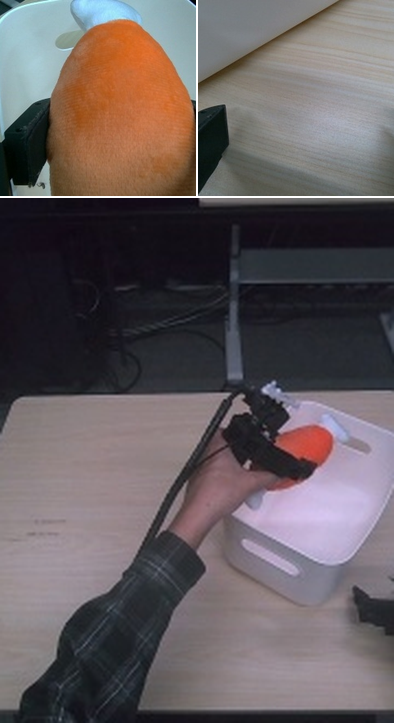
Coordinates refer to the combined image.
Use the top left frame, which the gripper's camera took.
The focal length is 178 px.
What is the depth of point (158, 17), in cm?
20.4
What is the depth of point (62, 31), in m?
0.18
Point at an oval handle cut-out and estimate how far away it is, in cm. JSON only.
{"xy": [69, 39], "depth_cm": 33.1}
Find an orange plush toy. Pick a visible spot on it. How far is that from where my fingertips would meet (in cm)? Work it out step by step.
Where the fingertips would meet: pixel (116, 110), depth: about 11.4 cm
Orange plush toy: pixel (123, 118), depth: about 6.6 cm
Ahead = object depth - fingertip depth = 6.6 - 11.4 = -4.8 cm
Right of the fingertips: about -0.2 cm
Down from the fingertips: about 0.0 cm
Total distance = sqrt(ahead^2 + right^2 + down^2) = sqrt((-4.8)^2 + (-0.2)^2 + 0.0^2) = 4.8 cm
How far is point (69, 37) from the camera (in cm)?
33.2
